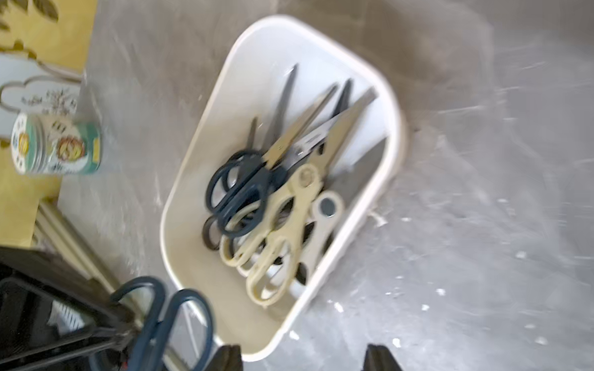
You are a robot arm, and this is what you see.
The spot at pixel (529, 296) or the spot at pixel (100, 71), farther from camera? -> The spot at pixel (100, 71) is further.
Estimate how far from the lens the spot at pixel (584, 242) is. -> Somewhere near 21.3 centimetres.
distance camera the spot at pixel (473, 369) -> Maybe 25.0 centimetres.
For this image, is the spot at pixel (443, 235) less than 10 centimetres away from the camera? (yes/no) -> no
